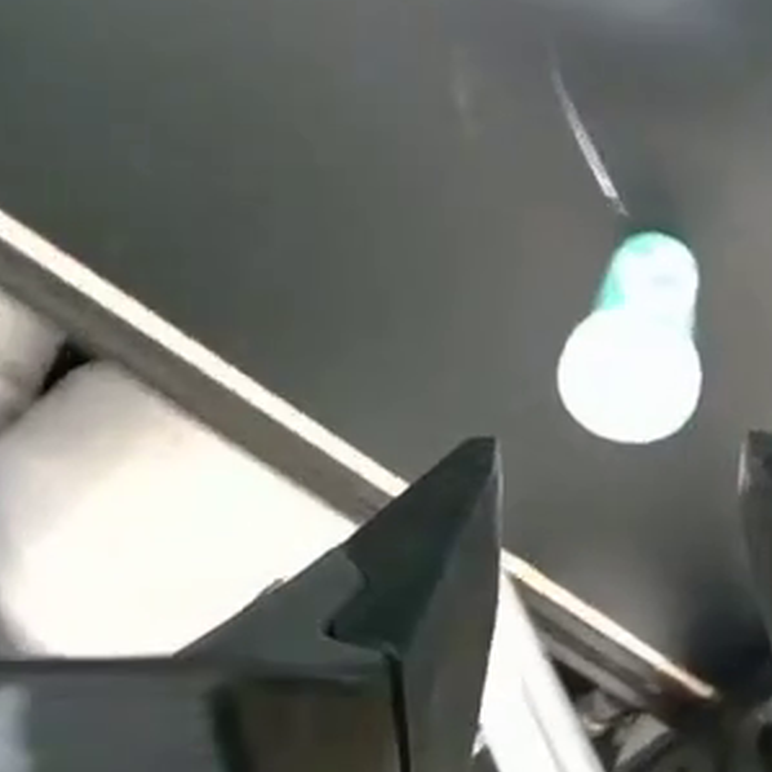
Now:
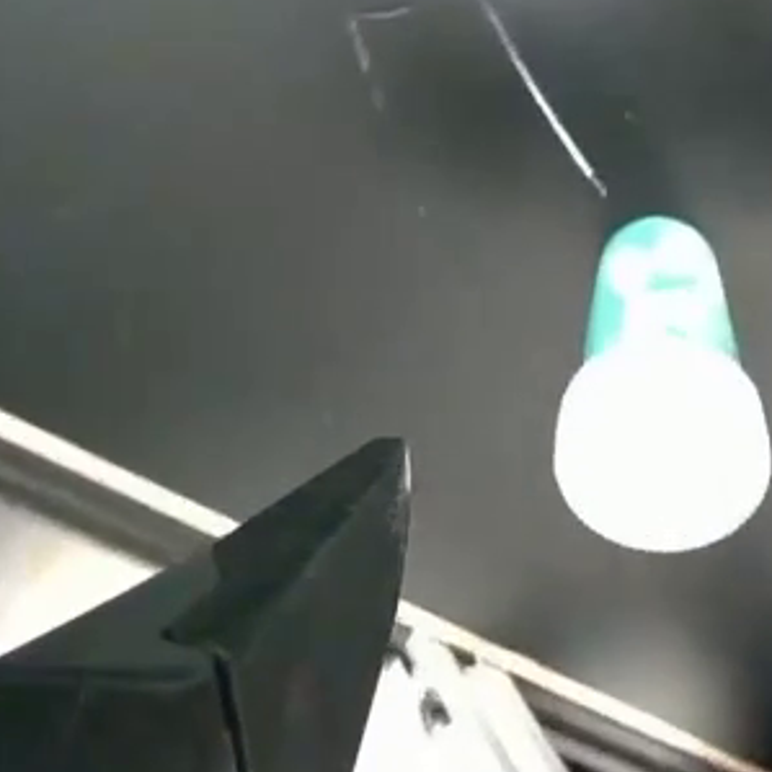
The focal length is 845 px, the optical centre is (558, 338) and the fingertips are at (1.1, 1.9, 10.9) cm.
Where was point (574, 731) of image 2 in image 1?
[560, 634]
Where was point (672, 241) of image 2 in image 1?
[665, 253]
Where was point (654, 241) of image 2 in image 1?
[652, 251]
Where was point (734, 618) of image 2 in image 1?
[685, 551]
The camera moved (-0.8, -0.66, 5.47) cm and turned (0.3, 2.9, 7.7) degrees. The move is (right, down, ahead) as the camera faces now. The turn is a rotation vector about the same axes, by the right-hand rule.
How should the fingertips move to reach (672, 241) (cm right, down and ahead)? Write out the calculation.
Match in image 1: (665, 253)
Lens distortion: small
Without the rotation = (665, 253) rotated by (-0.3, -2.9, -7.7) degrees = (610, 247)
Shift in x = 610 - 672 = -62 px
Pixels from centre = 610 - 558 = 52 px
Depth = (focal length * move right - pixels from centre * move ahead) / shift = (845 * (-0.8) - 52 * 5.47) / (-62) = (-676 - 284.44) / (-62) = -960.44 / (-62) = 15.5 cm
Right of the camera = (x - centre x) * depth / focal length = (672 - 558) * 15.5 / 845 = 2.1 cm
Down from the camera = (y - centre y) * depth / focal length = (241 - 338) * 15.5 / 845 = -1.8 cm
From the fingertips = (right, down, depth) - fingertips = (2.1, -1.8, 15.5) - (1.1, 1.9, 10.9) = (1.0, -3.7, 4.6) cm
Between the fingers? no
